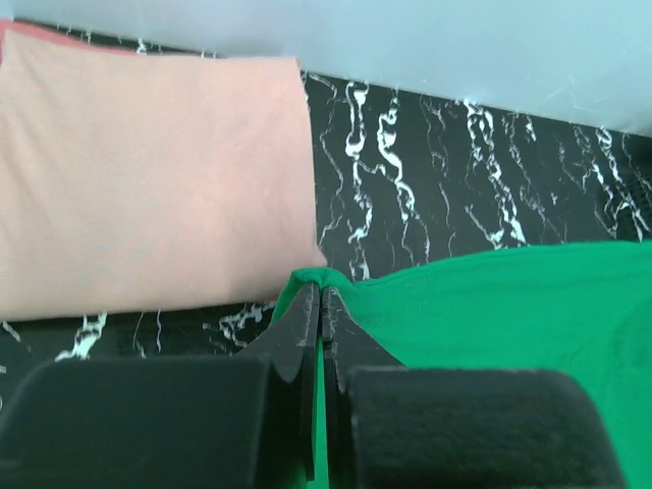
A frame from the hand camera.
**Question:** So which is further, the spot at pixel x=324, y=238 or the spot at pixel x=98, y=183?
**Answer:** The spot at pixel x=324, y=238

**Question:** Tell me the distance between the spot at pixel x=324, y=238 and the spot at pixel x=581, y=240. Use centimetres.
**Answer:** About 32.3 centimetres

**Question:** 32 centimetres: is the spot at pixel x=484, y=177 farther than that from the camera? (yes/no)
**Answer:** Yes

**Question:** Need the farther of the spot at pixel x=267, y=287 and the spot at pixel x=547, y=138 from the camera.
**Answer:** The spot at pixel x=547, y=138

